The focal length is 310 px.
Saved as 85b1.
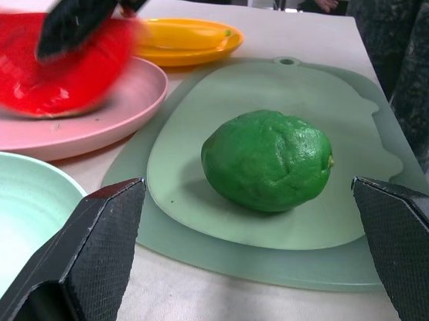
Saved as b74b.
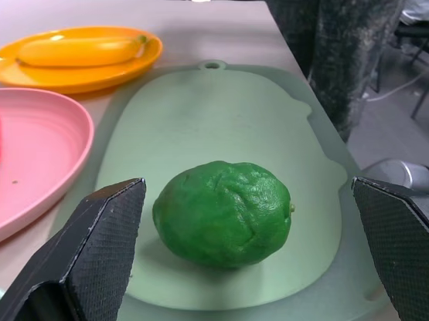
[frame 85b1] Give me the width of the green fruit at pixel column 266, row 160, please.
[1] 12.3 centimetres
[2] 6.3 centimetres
2
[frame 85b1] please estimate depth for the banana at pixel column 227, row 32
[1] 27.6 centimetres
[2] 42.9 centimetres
2
